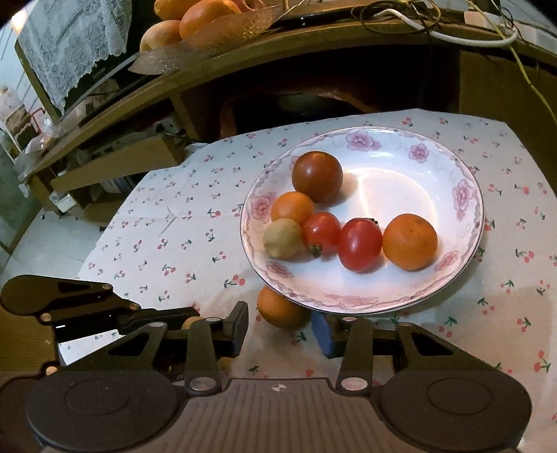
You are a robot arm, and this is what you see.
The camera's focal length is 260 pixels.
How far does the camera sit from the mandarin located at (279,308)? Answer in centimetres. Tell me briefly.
Roughly 15.3 cm.
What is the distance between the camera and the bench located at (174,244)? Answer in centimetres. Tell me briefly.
25.8 cm.
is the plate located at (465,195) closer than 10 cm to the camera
no
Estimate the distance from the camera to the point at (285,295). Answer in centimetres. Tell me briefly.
Roughly 14.5 cm from the viewpoint.
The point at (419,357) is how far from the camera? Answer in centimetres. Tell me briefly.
6.1 cm from the camera.
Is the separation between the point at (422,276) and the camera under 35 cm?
yes
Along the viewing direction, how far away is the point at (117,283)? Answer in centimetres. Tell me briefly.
About 25.0 cm.
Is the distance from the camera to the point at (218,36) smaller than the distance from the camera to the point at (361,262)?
no
